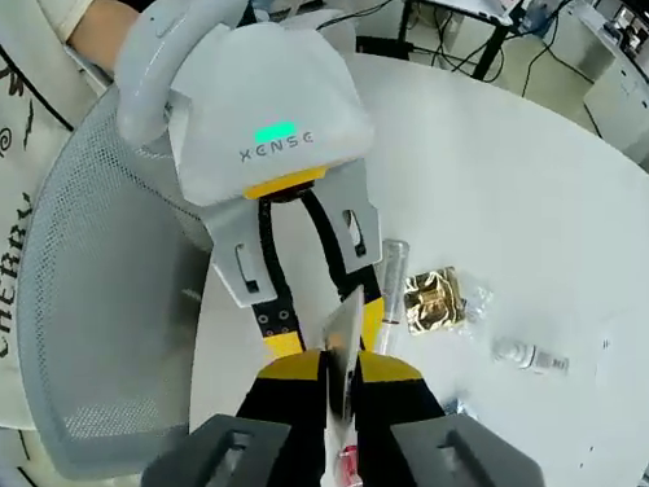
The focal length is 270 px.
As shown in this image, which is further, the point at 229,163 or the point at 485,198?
the point at 485,198

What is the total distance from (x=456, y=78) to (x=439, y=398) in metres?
0.51

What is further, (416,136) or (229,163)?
(416,136)

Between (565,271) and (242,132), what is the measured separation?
0.44m

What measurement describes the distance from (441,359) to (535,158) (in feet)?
1.19

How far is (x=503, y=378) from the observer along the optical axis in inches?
9.58

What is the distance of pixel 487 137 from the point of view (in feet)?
1.15

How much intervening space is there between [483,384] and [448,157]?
294 mm

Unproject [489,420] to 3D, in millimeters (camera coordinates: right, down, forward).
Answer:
(186, 211, 228)

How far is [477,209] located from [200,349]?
36.6 cm

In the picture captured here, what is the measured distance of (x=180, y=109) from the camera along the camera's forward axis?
0.216 feet

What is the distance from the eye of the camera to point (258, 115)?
0.197 feet

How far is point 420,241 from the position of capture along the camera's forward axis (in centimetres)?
29.5

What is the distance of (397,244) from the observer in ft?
0.87

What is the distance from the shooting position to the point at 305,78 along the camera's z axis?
0.06m

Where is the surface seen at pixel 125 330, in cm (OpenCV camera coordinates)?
(-20.9, 9.3, 22.0)

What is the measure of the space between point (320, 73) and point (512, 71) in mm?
2457

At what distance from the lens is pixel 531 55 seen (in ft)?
5.46

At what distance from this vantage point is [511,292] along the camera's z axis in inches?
10.89

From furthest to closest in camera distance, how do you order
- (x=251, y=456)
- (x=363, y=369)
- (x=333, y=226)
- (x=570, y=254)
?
(x=570, y=254)
(x=333, y=226)
(x=363, y=369)
(x=251, y=456)

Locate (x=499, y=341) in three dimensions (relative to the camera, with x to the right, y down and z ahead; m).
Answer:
(0.201, 0.117, 0.258)

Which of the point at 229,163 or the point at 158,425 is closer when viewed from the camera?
the point at 229,163

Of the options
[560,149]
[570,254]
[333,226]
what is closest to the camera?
[333,226]
